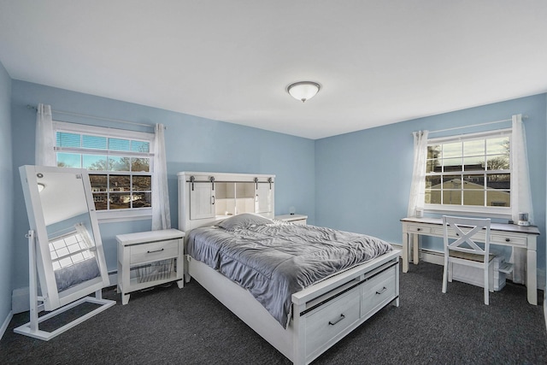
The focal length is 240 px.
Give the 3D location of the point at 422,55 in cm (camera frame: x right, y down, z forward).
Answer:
(131, -111, 209)

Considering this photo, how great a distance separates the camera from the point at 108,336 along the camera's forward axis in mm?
2084

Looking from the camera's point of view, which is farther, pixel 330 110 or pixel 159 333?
pixel 330 110

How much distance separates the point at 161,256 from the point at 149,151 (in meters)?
1.51

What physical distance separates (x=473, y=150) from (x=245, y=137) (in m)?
3.72

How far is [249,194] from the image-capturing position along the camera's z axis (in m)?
4.12

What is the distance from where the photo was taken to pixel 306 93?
2.65 m

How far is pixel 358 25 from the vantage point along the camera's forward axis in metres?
1.69

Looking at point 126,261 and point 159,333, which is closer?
point 159,333

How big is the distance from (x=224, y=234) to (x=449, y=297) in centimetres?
275

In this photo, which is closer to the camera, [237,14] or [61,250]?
[237,14]

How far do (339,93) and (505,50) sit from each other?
1.48m

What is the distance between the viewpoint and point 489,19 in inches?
64.1

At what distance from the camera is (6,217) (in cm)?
231

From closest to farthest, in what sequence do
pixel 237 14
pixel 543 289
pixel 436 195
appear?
pixel 237 14, pixel 543 289, pixel 436 195

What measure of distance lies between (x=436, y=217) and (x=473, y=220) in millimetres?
1168

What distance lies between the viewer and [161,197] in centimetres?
335

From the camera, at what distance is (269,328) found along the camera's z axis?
6.15ft

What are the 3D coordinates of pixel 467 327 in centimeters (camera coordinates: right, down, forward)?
(178, 133, 218)

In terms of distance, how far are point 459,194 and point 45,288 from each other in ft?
17.4

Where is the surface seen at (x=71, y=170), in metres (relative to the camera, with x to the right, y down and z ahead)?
(-2.16, -0.13, 2.54)

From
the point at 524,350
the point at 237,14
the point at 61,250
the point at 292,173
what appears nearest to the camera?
the point at 237,14

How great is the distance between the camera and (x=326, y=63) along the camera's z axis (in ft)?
7.29
